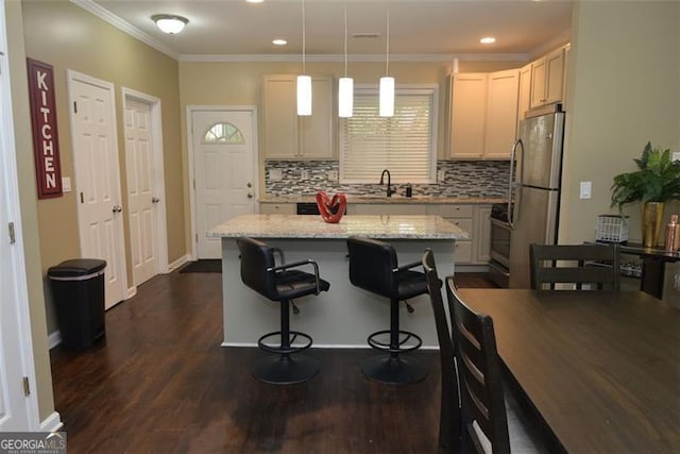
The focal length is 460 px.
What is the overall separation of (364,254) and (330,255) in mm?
549

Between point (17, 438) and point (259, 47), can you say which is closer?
point (17, 438)

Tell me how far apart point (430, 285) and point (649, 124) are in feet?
8.83

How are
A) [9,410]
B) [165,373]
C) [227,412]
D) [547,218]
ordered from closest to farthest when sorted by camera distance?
[9,410] < [227,412] < [165,373] < [547,218]

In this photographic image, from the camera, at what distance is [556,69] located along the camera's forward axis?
4219 mm

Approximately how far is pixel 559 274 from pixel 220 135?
4724 mm

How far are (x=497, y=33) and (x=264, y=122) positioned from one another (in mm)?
2808

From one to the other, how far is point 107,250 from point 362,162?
3.23m

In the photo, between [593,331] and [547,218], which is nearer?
[593,331]

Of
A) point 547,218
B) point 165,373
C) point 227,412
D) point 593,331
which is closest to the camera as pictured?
point 593,331

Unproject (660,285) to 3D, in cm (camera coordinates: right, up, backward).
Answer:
(209, -38, -299)

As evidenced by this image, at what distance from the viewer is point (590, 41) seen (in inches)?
126

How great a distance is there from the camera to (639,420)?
108 cm

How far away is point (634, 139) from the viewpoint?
3270 mm

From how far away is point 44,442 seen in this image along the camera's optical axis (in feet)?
7.16

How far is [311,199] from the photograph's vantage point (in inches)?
222

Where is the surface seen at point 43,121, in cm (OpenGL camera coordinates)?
(-209, 74, -324)

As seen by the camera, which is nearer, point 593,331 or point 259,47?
point 593,331

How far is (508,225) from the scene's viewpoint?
4688mm

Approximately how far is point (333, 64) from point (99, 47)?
2708mm

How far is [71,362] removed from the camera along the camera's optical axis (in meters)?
3.07

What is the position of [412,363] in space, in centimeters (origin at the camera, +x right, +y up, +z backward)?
(48, -90, -304)

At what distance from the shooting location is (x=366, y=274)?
8.93 ft
